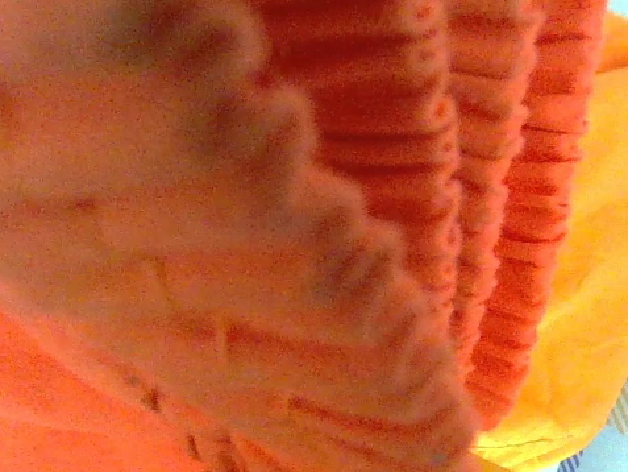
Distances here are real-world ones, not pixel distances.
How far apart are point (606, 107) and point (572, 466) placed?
1.106ft

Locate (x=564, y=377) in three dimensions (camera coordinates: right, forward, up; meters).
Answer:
(0.146, 0.289, -0.083)

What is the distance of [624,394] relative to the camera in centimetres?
40.1

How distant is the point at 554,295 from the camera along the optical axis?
0.870 ft

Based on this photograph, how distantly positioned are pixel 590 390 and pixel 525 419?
1.98 inches

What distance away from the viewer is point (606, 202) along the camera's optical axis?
26.2 cm

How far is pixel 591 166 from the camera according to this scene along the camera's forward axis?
253 millimetres

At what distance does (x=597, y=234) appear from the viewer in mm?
266

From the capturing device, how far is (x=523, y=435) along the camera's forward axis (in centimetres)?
28.6

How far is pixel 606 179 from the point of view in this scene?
0.845ft

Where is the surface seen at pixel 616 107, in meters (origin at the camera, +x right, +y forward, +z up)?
(0.152, 0.253, 0.065)

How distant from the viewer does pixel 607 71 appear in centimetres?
26.5

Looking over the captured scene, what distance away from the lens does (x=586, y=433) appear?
310 mm

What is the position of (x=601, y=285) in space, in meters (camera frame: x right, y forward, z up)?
(0.160, 0.277, -0.027)
